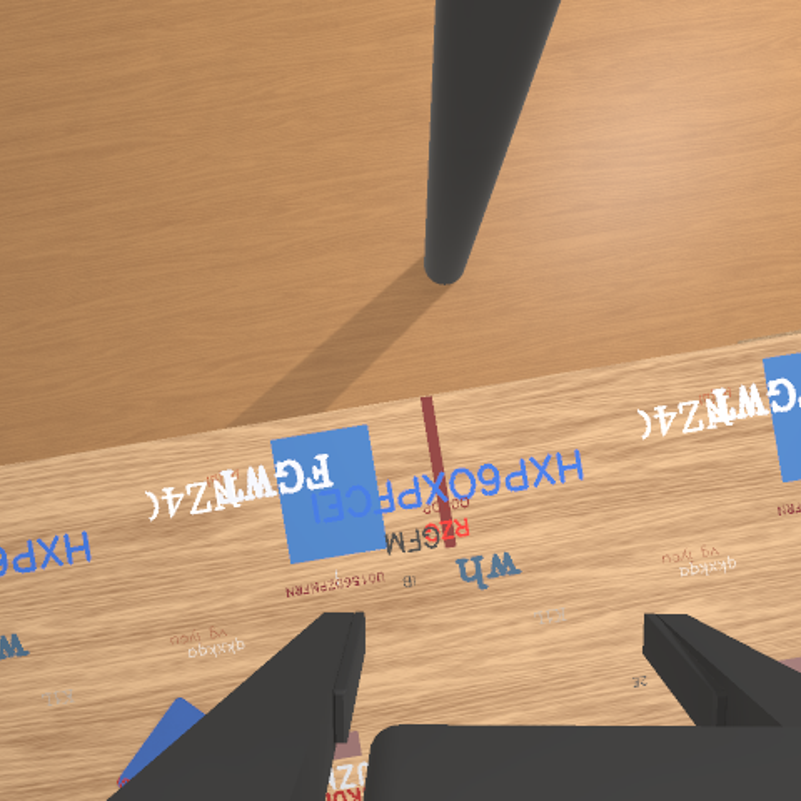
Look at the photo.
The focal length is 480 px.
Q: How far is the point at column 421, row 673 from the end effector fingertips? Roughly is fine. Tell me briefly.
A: Close to 0.16 metres.
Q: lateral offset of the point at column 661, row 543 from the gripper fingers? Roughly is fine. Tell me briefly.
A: Roughly 0.10 metres right.
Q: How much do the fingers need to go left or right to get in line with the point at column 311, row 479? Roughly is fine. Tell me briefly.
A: Just about 0.07 metres left.
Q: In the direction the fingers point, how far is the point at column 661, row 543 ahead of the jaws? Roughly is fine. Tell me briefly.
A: 0.14 metres or so.
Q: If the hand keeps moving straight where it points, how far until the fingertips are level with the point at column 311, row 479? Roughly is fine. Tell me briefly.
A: Roughly 0.14 metres.
